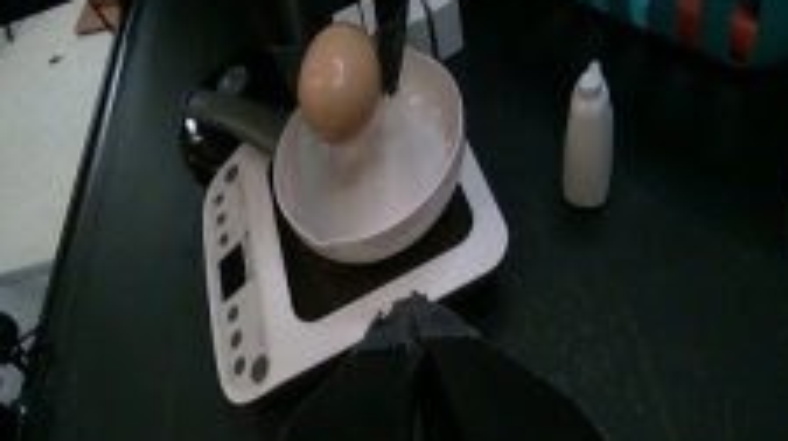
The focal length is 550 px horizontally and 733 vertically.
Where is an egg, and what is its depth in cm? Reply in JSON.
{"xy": [341, 78], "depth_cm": 25.6}
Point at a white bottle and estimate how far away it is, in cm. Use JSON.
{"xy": [590, 127], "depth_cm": 29.5}
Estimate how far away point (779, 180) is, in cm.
31.0
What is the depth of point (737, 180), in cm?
31.6
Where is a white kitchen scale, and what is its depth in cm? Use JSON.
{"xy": [264, 330], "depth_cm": 30.8}
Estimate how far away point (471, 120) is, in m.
0.384
